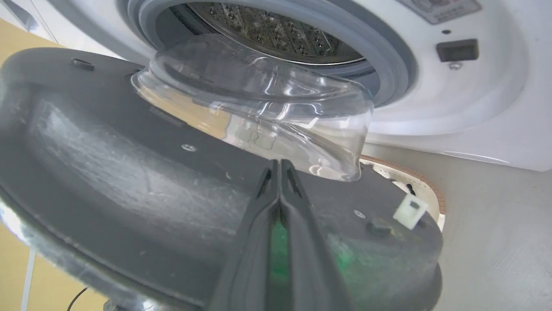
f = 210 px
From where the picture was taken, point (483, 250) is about 17 inches away.
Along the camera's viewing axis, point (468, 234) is 18 inches out.
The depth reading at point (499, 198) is 17 inches.
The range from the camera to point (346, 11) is 5 inches.
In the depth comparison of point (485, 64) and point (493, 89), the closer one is point (485, 64).
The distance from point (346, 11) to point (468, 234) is 23 inches.
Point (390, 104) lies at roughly 11 inches from the camera.
